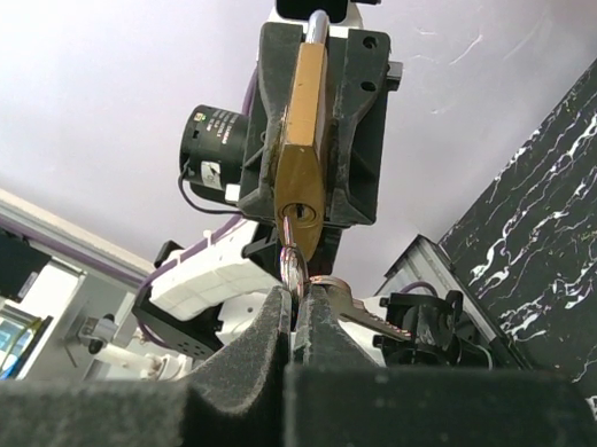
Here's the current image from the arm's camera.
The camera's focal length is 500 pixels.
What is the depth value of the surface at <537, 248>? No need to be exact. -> It's roughly 0.59 m from the lens.
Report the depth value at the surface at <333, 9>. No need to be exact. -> It's 0.28 m away.
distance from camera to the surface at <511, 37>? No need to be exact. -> The surface at <511, 37> sits about 0.70 m away.
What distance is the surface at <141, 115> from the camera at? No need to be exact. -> The camera is 0.72 m from the surface at <141, 115>.
